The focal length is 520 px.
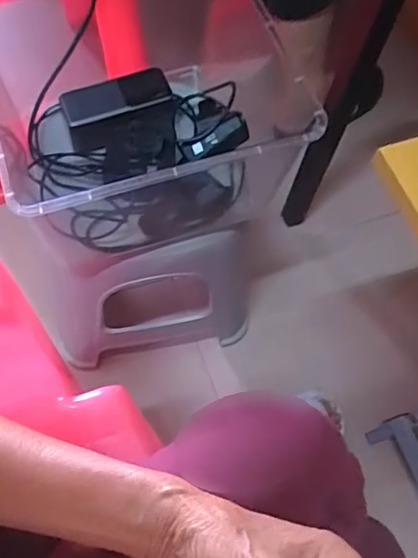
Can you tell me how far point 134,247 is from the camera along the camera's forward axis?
23.63 inches

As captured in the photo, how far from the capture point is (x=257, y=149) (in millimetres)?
495

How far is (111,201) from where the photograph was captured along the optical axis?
0.616 meters

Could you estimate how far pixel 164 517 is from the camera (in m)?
0.260

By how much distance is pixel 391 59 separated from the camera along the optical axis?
1044 mm

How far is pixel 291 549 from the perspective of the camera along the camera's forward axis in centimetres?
24.8

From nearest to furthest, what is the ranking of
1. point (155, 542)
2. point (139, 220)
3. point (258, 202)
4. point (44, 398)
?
point (155, 542) → point (44, 398) → point (139, 220) → point (258, 202)

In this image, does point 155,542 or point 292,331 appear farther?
point 292,331

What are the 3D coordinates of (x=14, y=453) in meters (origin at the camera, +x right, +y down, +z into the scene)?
(-0.110, 0.099, 0.276)

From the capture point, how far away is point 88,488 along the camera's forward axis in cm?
27.2

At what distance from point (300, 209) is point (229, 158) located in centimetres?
50.0

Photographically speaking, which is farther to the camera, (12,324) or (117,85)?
(117,85)

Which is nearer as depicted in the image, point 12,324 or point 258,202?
point 12,324

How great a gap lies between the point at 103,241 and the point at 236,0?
2.574 feet

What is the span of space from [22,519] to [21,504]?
0.037 ft

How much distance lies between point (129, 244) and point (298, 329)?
0.442 meters

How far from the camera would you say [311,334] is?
0.944 metres

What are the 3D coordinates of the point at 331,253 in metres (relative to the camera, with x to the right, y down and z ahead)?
(0.214, -0.041, 0.985)

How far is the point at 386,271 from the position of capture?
967 mm

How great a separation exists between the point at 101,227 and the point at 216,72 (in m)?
0.322

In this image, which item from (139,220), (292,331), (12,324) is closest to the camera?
(12,324)

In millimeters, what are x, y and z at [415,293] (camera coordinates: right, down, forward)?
(346, 29, 950)

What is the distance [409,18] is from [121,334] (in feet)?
2.337
